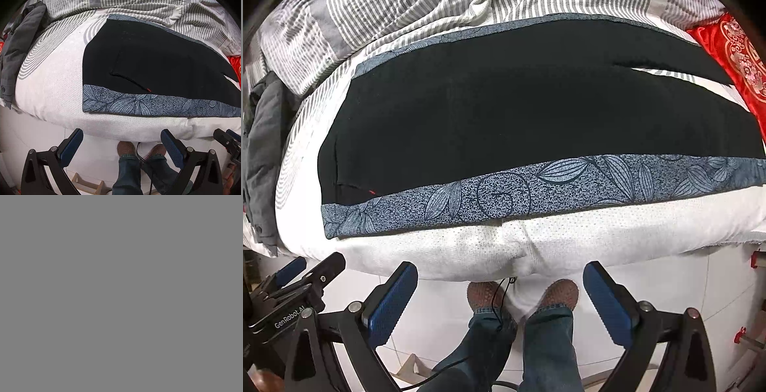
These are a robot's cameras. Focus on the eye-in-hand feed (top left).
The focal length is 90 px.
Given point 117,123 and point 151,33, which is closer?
point 117,123

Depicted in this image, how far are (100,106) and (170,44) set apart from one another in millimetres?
253

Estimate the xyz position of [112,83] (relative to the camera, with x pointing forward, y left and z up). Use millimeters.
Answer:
(157, 13, 23)

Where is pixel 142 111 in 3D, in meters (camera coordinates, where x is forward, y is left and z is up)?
(0.147, -0.035, -0.023)

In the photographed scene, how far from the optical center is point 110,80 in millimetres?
158

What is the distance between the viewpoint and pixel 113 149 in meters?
0.631

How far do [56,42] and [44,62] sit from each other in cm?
9.8

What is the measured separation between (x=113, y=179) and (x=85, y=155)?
0.998 ft

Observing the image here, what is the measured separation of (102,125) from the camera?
170mm

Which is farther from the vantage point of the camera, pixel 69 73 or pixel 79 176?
pixel 79 176

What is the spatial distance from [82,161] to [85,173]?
0.117m

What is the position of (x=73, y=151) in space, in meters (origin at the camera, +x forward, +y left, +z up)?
(0.075, 0.047, -0.053)

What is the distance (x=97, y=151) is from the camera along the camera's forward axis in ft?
2.024

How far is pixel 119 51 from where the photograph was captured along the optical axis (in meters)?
0.177

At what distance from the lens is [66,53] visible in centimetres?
21.9

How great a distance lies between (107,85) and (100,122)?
0.226 ft

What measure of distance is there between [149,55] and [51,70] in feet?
0.833

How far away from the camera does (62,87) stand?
0.174 meters

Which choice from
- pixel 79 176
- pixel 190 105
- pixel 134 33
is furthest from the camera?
pixel 79 176

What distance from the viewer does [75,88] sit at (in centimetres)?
17.1

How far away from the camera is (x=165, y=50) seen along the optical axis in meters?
0.201

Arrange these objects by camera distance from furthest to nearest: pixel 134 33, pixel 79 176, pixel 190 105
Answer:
pixel 79 176 → pixel 134 33 → pixel 190 105

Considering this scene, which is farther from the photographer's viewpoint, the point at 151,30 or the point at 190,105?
the point at 151,30
